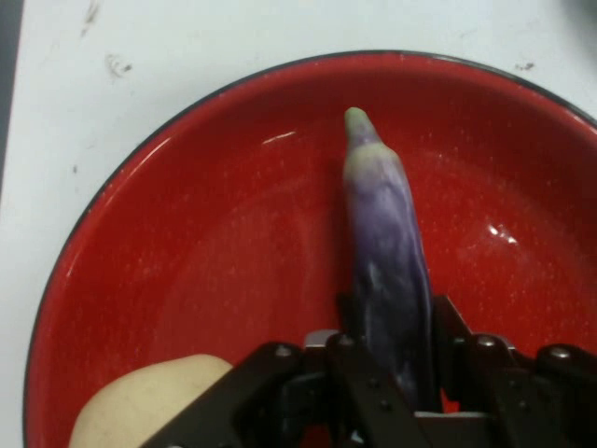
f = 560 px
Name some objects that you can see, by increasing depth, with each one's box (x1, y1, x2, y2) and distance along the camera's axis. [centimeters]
1. beige potato: [69, 355, 231, 448], 17.4 cm
2. red bowl: [25, 51, 597, 448], 24.0 cm

